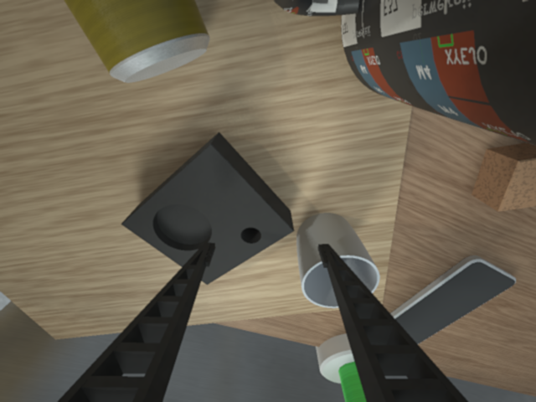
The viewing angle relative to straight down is 31°.
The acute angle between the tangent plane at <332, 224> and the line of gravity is 4°.
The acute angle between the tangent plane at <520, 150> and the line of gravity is 0°.
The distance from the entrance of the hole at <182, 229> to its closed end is 0.8 cm.
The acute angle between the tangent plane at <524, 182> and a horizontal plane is 0°.
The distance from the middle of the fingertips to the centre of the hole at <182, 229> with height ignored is 6.3 cm.
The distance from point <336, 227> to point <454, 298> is 19.2 cm.
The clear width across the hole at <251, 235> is 1.6 cm.
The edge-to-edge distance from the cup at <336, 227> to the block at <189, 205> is 1.5 cm.
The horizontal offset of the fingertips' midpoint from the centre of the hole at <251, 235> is 1.7 cm.
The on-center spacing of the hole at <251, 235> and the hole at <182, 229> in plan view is 5.1 cm.
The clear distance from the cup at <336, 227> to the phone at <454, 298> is 11.8 cm.
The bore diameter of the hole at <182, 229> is 4.4 cm.
